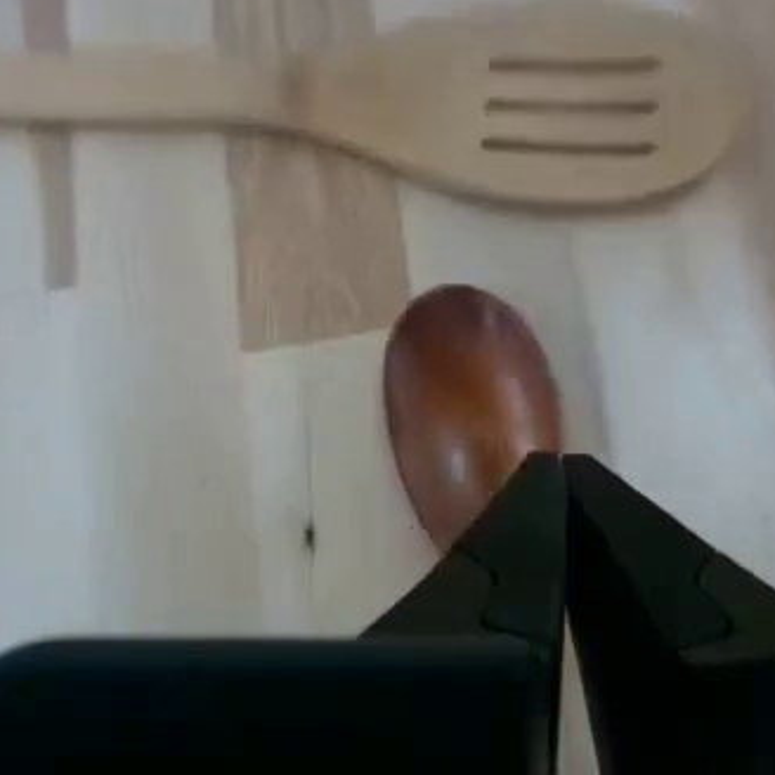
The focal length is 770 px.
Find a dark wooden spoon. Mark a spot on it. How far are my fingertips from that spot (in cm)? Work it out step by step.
Where the fingertips would meet: pixel (565, 483), depth ≈ 10.9 cm
Dark wooden spoon: pixel (471, 388), depth ≈ 17.4 cm
Ahead = object depth - fingertip depth = 17.4 - 10.9 = 6.5 cm
Right of the fingertips ≈ -1.5 cm
Down from the fingertips ≈ -1.0 cm
Distance = √(ahead² + right² + down²) = √(6.5² + (-1.5)² + (-1.0)²) = 6.7 cm
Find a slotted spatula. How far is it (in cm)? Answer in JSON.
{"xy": [561, 105], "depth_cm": 20.4}
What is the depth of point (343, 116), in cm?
20.6
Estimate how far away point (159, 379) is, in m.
0.201
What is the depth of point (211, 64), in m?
0.212
